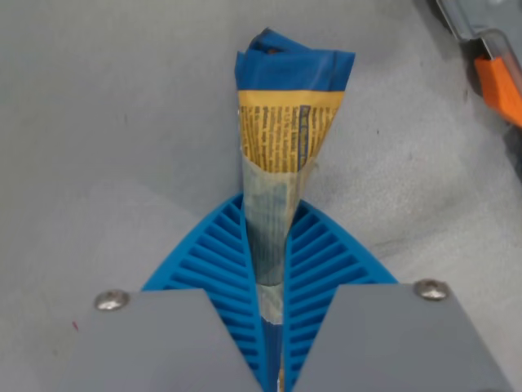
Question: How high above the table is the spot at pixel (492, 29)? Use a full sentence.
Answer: The spot at pixel (492, 29) is 19mm above the table.

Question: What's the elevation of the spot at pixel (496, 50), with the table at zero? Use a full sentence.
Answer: Measured up from the table, the spot at pixel (496, 50) is at 17mm.

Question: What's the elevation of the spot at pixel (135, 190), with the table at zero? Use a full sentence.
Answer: Measured up from the table, the spot at pixel (135, 190) is at 0mm.

